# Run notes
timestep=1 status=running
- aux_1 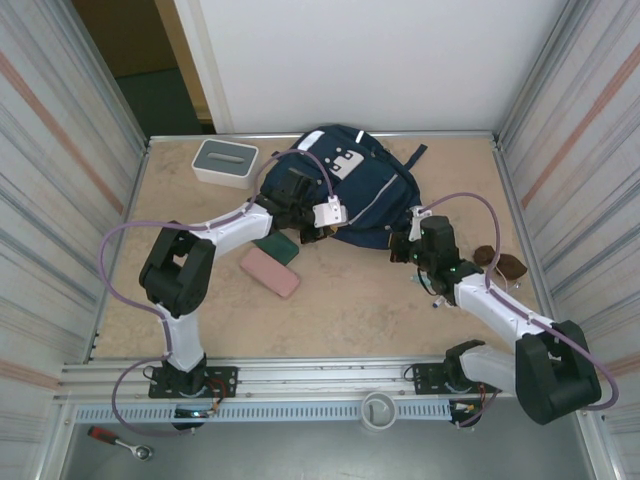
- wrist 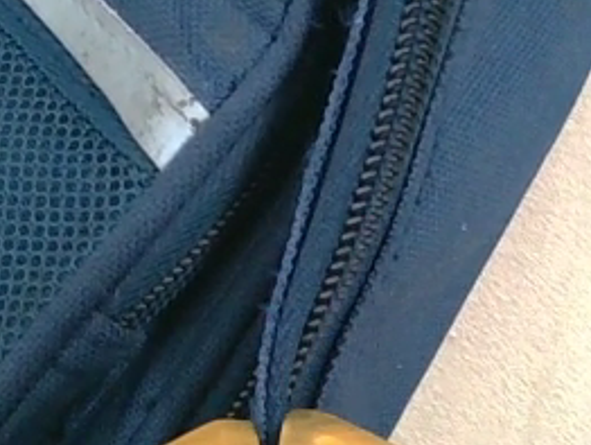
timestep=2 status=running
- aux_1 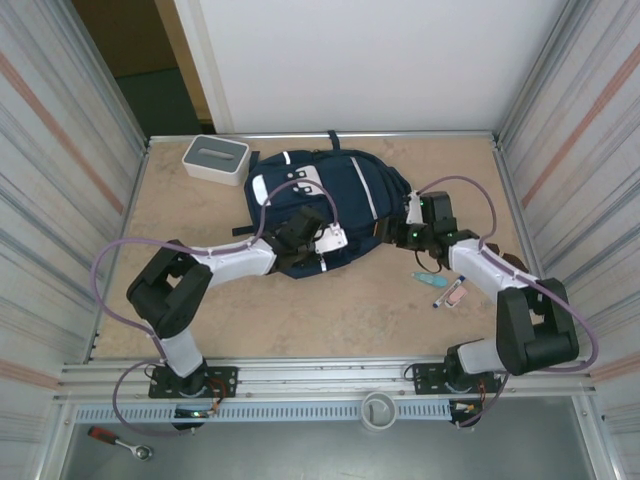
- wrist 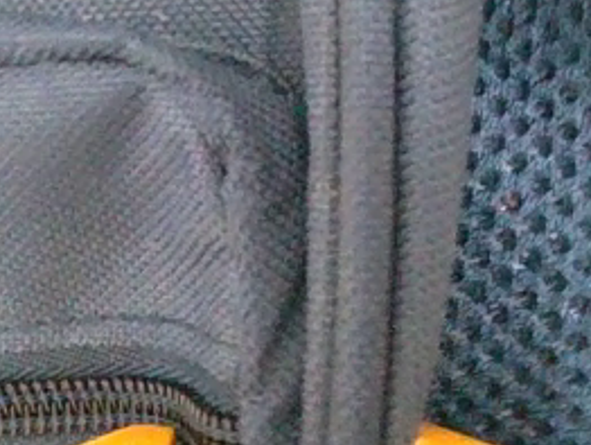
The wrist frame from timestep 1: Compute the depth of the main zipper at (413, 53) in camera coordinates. 0.098 m
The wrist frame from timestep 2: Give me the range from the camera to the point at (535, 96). 0.098 m
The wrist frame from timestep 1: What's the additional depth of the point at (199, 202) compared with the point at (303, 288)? 0.023 m
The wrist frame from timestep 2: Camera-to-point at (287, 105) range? 0.088 m
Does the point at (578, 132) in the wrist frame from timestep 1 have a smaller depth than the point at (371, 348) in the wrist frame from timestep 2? Nope
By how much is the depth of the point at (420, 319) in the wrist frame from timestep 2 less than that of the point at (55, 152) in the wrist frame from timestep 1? 0.053 m
